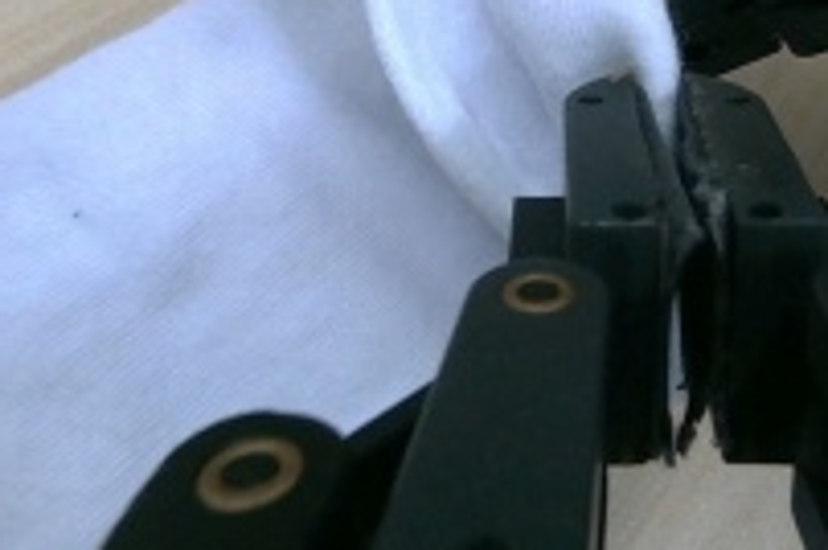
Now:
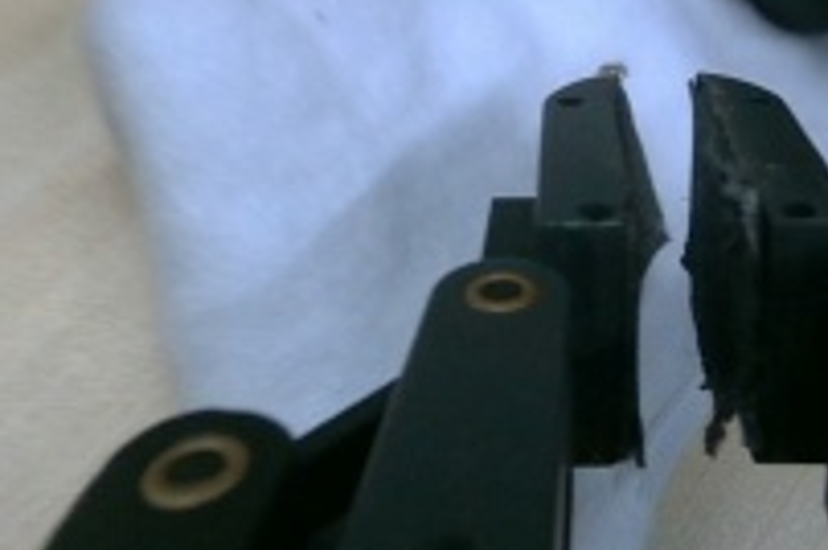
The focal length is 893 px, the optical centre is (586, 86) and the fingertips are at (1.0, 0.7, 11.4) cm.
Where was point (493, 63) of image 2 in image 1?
[279, 224]
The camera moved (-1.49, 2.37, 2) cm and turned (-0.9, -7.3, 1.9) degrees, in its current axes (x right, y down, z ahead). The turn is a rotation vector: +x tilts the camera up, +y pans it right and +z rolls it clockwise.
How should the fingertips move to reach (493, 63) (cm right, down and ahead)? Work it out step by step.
In image 1: (279, 224)
Lens distortion: small
Corrected for the turn = (279, 224) rotated by (0.9, 7.3, -1.9) degrees = (406, 213)
Disparity in y = 213 - 63 = 150 px
Pixels from centre = 213 - 86 = 127 px
Depth = (focal length × move down - pixels from centre × move ahead) / disparity = (893 × 2.37 - 127 × 2) / 150 = (2116.41 - 254) / 150 = 1862.41 / 150 = 12.4 cm
Right of the camera = (x - centre x) × depth / focal length = (493 - 586) × 12.4 / 893 = -1.3 cm
Down from the camera = (y - centre y) × depth / focal length = (63 - 86) × 12.4 / 893 = -0.3 cm
From the fingertips = (right, down, depth) - fingertips = (-1.3, -0.3, 12.4) - (1.0, 0.7, 11.4) = (-2.3, -1.0, 1.0) cm
Would the fingertips close on that exact spot? maybe
